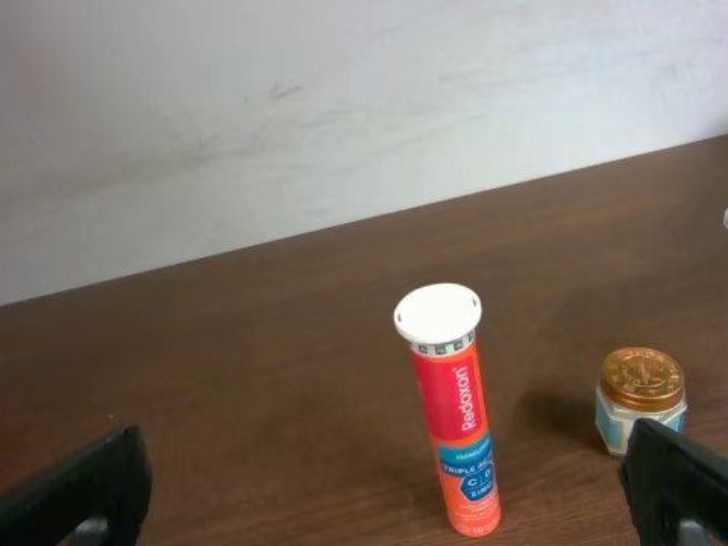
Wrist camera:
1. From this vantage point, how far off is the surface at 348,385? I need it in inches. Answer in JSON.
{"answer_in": 14.4}
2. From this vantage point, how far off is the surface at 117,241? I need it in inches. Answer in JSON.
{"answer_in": 24.5}
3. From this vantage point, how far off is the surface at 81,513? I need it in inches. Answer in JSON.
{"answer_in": 3.0}
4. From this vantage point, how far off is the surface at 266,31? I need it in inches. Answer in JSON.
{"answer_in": 20.4}
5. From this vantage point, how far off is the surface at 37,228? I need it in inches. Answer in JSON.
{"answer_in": 24.0}
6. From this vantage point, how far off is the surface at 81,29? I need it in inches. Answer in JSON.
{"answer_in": 20.2}
